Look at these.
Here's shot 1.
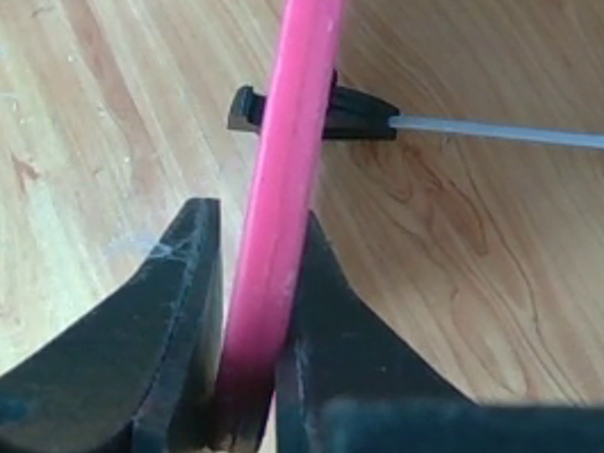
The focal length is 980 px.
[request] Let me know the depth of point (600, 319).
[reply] 34.2cm.
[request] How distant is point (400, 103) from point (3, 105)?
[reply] 22.1cm.
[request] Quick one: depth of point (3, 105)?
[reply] 49.8cm.
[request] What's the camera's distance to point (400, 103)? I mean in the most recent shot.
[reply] 39.0cm.
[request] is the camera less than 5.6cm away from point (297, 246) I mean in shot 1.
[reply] No.
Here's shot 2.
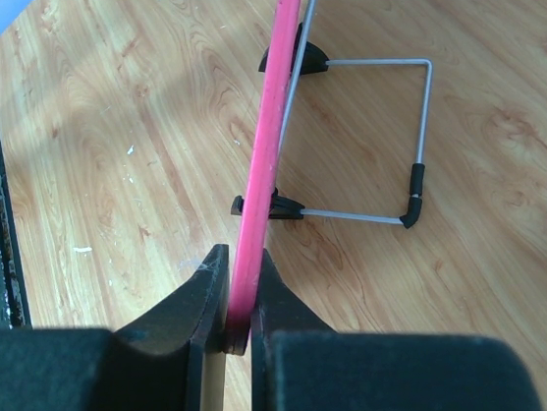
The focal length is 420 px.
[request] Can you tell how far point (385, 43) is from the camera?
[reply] 40.3cm.
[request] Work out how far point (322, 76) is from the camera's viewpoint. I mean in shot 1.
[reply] 9.5cm.
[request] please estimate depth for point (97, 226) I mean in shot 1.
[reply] 45.5cm.
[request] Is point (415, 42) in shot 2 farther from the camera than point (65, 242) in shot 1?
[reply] No.
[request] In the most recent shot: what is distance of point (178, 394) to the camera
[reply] 5.2cm.
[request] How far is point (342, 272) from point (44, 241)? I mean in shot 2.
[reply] 41.5cm.
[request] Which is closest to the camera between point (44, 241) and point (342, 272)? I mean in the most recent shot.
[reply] Point (342, 272).
